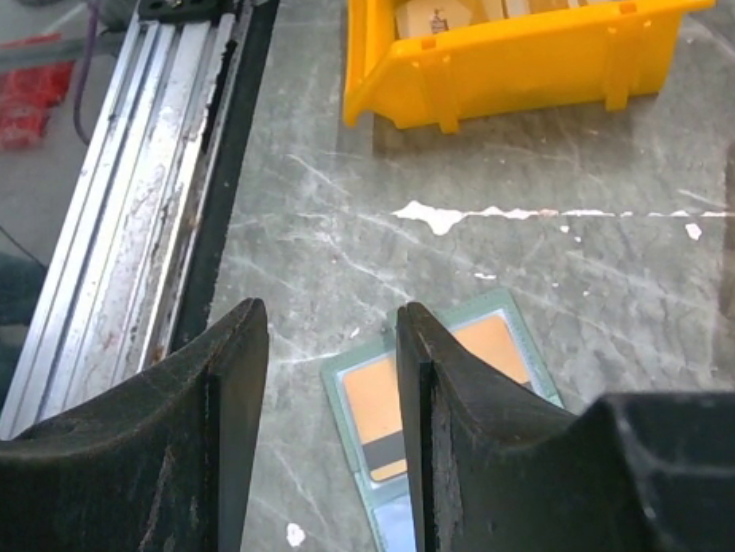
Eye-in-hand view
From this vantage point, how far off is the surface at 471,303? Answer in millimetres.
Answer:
319 mm
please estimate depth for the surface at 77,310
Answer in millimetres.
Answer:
385 mm
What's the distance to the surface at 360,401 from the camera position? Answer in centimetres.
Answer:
31.5 cm
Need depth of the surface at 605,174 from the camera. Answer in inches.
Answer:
12.9 in
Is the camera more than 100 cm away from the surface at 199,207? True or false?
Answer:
false
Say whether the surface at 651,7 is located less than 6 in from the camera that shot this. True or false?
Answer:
false
